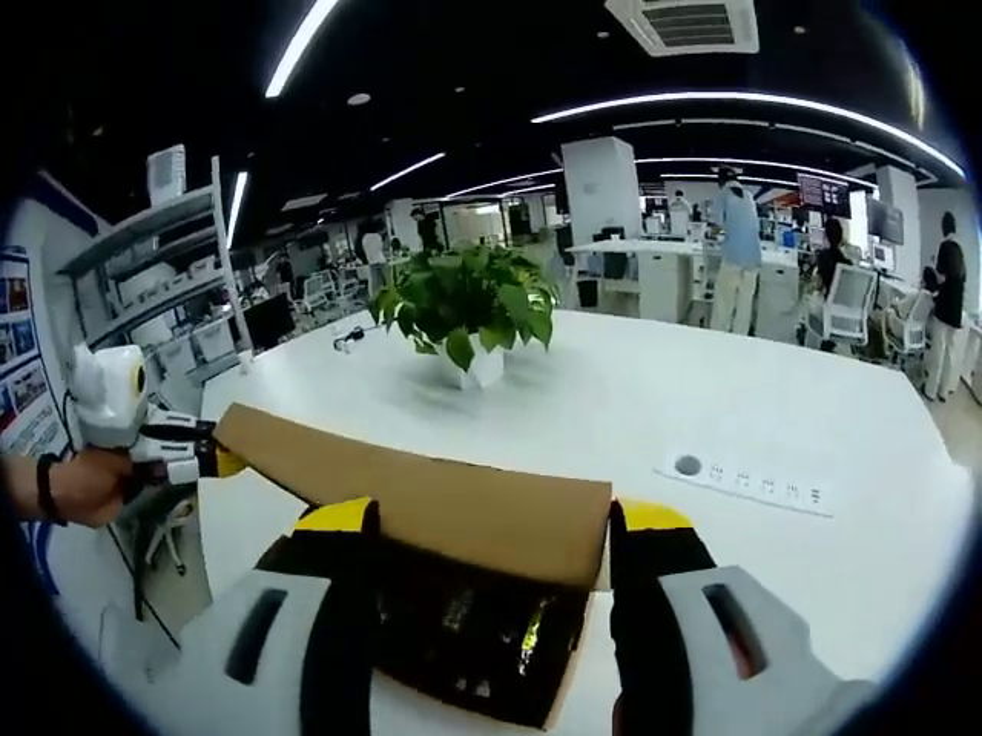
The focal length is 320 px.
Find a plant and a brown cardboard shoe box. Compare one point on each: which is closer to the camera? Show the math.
Plant: at (485, 292), depth ≈ 56.1 cm
Brown cardboard shoe box: at (493, 551), depth ≈ 9.1 cm
Depths: 9.1 < 56.1
Answer: brown cardboard shoe box
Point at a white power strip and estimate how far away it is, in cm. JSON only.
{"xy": [734, 482], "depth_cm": 32.1}
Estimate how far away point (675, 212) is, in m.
4.069
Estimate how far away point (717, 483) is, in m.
0.330
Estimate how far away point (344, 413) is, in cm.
66.2
